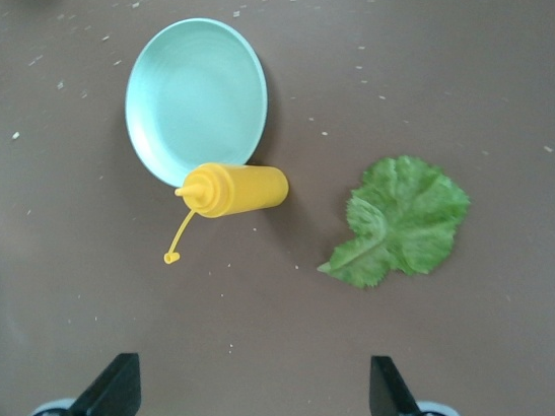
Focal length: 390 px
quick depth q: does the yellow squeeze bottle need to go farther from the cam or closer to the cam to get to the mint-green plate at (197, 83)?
farther
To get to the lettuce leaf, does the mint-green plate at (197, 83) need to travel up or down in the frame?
down
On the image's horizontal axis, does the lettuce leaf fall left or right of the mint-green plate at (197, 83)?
right
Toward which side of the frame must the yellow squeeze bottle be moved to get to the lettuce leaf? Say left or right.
right
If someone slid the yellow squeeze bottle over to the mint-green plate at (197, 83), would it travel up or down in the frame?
up
